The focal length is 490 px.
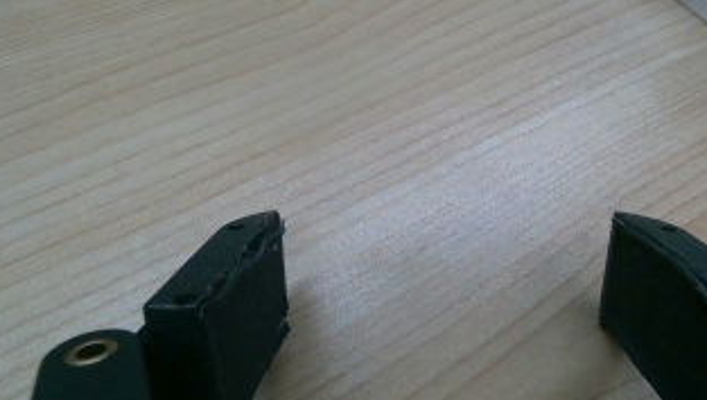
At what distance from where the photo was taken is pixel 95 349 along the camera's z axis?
6.7 cm

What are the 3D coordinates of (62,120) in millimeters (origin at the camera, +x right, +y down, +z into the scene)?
(-78, -21, 140)

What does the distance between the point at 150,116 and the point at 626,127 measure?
0.128 meters

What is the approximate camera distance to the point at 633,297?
7.7cm

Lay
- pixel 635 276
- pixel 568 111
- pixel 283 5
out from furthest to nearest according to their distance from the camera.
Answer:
pixel 283 5
pixel 568 111
pixel 635 276

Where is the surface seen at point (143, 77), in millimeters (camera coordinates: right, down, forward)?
(-59, -35, 146)

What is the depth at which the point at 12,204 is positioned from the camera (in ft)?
0.414

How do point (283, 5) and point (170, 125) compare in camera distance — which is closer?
point (170, 125)

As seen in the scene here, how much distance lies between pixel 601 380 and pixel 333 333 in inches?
2.18

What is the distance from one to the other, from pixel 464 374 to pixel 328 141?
0.067 m

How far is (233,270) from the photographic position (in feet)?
0.247

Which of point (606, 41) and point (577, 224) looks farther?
point (606, 41)

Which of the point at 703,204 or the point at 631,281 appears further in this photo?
the point at 703,204

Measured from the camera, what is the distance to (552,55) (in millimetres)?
140

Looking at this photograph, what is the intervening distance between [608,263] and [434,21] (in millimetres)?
96

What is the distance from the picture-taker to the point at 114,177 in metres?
0.128

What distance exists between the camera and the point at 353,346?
0.101m

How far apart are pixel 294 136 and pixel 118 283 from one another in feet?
0.177

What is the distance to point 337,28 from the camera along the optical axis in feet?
0.499

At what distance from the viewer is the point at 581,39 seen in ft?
0.468

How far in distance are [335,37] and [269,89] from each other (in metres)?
0.027

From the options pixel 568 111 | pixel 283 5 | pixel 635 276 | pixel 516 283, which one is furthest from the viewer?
pixel 283 5

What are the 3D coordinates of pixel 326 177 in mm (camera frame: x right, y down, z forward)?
(-6, -6, 124)
